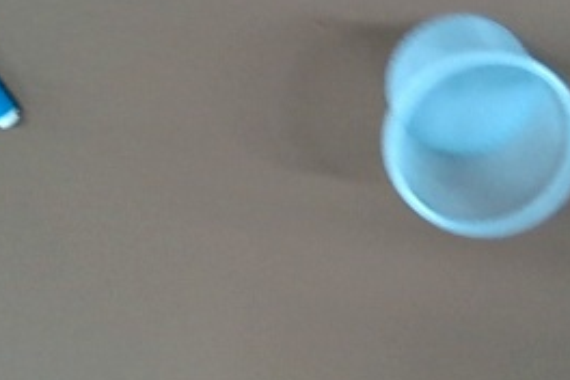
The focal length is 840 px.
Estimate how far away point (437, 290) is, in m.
0.522
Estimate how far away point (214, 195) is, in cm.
49.7
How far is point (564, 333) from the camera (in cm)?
53.4
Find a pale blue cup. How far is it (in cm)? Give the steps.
Pixel: (486, 134)
Opposite edges: (396, 52), (554, 211)
Apparent size = sqrt((554 - 396)**2 + (211 - 52)**2) = 224 px
True size ~ 11.6 cm
Depth = focal length * true size / apparent size = 840 * 11.6 / 224 = 43.5 cm
